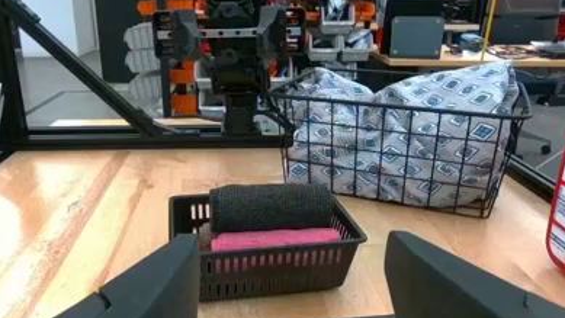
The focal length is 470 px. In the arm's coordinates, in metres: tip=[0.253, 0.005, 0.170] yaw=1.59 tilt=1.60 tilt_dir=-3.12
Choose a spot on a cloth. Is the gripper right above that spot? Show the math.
Cloth: pixel (275, 238)
Going straight down, the gripper lands: below the picture
Offset right in the picture ≈ 0.009 m
Offset up in the picture ≈ 0.254 m
Picture right, in the arm's axes = (cos(yaw), sin(yaw)) = (cos(1.59), sin(1.59)) = (-0.019, 1.000)
Picture up, in the arm's axes = (-sin(yaw), cos(yaw)) = (-1.000, -0.019)
Move = offset right × picture right + offset up × picture up = 0.009 × (-0.019, 1.000) + 0.254 × (-1.000, -0.019) = (-0.254, 0.004) m
Goal = tip + move = (0.253, 0.005) + (-0.254, 0.004) = (-0.001, 0.009) m
Length of the move = √((-0.254)² + 0.004²) = 0.254 m
Lined up (within 0.02 m)? 0.254 ≥ 0.02, so no
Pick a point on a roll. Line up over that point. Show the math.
Roll: pixel (251, 206)
Going straight down, the gripper lands: below the picture
Offset right in the picture ≈ -0.011 m
Offset up in the picture ≈ 0.266 m
Picture right, in the arm's axes = (cos(yaw), sin(yaw)) = (cos(1.59), sin(1.59)) = (-0.019, 1.000)
Picture up, in the arm's axes = (-sin(yaw), cos(yaw)) = (-1.000, -0.019)
Move = offset right × picture right + offset up × picture up = -0.011 × (-0.019, 1.000) + 0.266 × (-1.000, -0.019) = (-0.266, -0.016) m
Goal = tip + move = (0.253, 0.005) + (-0.266, -0.016) = (-0.013, -0.011) m
Length of the move = √((-0.266)² + (-0.016)²) = 0.266 m
Lined up before the move (within 0.02 m)? 0.266 ≥ 0.02, so no
